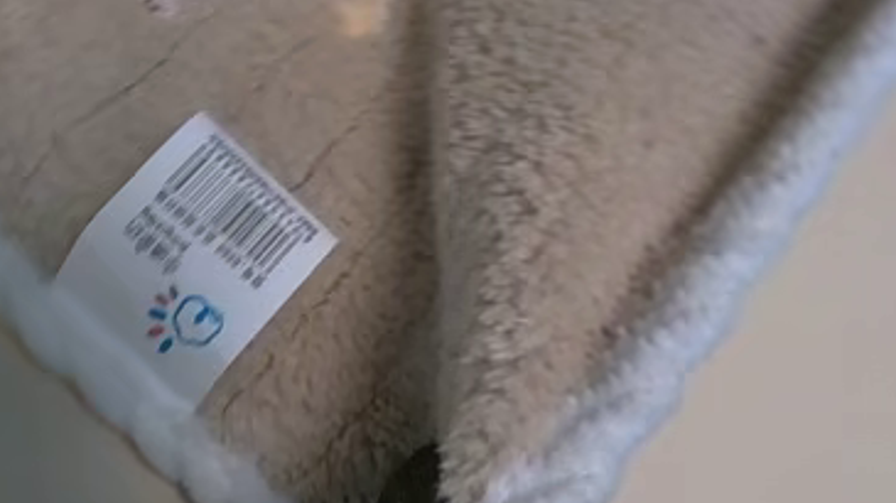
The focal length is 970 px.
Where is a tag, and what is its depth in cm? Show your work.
Location: (190, 253)
Edges: (123, 335), (269, 176)
Size in pixels = √((269 - 123)² + (335 - 176)²) = 216 px
Physical size ≈ 2.6 cm
Distance from the camera = focal length × physical size / size in pixels = 970 × 2.6 / 216 = 11.7 cm
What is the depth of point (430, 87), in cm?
12.2
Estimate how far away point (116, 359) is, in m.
0.111
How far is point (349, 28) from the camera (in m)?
0.123
